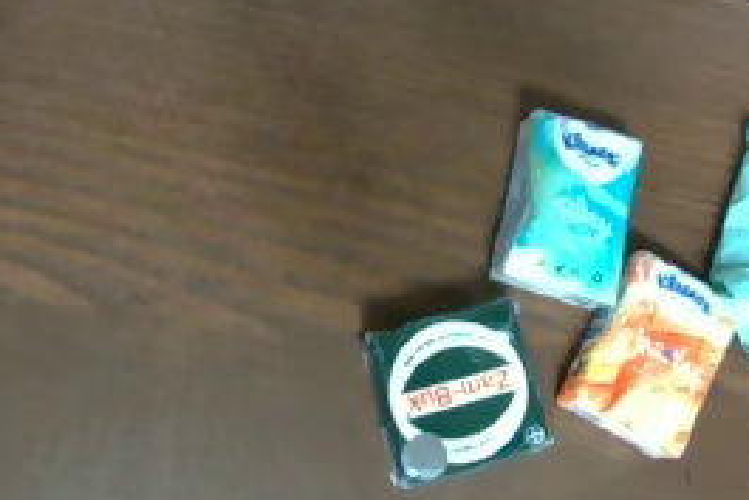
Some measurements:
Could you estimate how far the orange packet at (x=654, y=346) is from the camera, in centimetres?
37.6 cm.
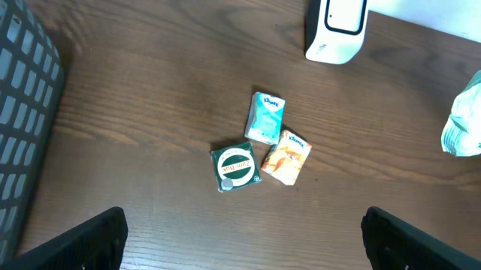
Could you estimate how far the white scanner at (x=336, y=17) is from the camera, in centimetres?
40.0 cm.
